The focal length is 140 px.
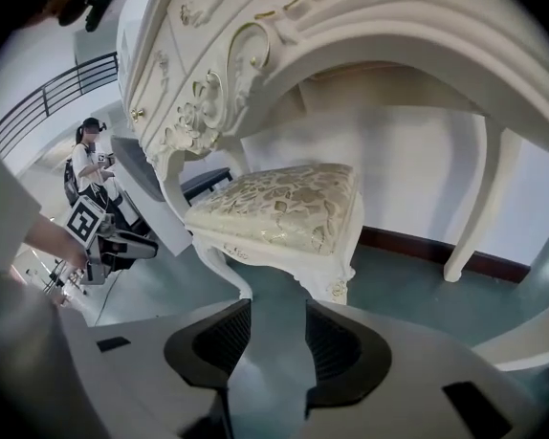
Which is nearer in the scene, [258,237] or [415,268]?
[258,237]

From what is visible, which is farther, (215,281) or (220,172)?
(220,172)

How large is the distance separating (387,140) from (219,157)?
0.81 metres

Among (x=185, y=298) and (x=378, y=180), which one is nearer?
(x=378, y=180)

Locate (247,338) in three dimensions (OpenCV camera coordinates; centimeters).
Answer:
(-2.3, 9.2, 9.2)

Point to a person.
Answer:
(89, 164)

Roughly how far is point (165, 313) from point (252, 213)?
84.1cm

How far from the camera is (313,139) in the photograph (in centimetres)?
46.0

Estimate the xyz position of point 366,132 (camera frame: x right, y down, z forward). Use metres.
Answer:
(0.268, -0.263, 0.345)

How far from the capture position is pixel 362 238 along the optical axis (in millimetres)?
559

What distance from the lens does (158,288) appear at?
758mm

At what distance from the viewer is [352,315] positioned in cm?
7.1

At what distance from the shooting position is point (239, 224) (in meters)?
0.21

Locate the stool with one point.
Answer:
(285, 208)

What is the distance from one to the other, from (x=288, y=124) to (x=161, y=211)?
3.080 ft

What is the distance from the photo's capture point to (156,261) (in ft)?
3.36

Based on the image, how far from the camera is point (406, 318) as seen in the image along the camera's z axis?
28.4 cm

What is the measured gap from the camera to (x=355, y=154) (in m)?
0.41

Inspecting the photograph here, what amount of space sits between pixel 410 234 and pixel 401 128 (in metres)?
0.38
